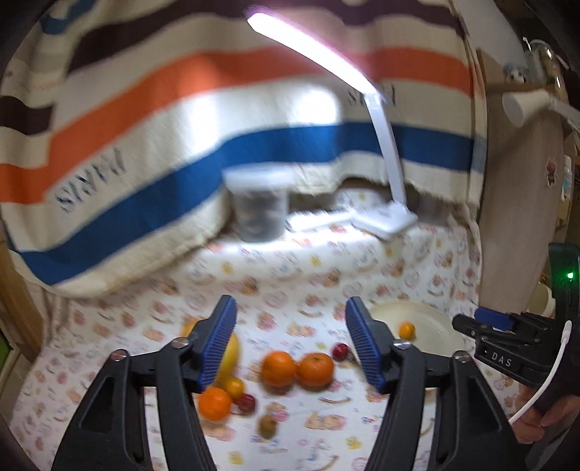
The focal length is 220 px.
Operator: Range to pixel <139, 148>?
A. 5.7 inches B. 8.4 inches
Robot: B
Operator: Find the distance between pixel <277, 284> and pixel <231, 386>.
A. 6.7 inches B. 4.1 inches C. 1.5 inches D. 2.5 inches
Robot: A
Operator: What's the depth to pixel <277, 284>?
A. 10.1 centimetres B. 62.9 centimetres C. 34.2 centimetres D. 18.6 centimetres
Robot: C
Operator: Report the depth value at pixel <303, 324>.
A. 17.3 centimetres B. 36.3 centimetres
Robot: B
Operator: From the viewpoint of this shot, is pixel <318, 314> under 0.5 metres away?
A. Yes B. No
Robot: A
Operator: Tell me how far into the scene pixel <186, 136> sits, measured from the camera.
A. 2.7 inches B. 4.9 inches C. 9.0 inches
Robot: C
